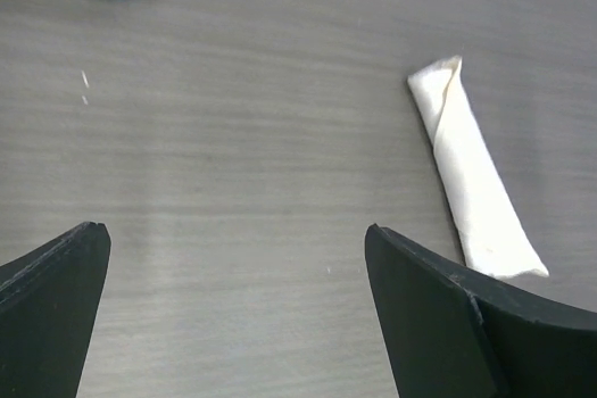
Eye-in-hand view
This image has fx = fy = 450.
[request] distance left right from fingers to the cloth at pixel 497,248 (inches)?
[reply] 10.6 inches to the right.
[request] Approach-axis distance from fingertips to the cloth at pixel 497,248, please. Give it in inches.
[reply] 6.2 inches.
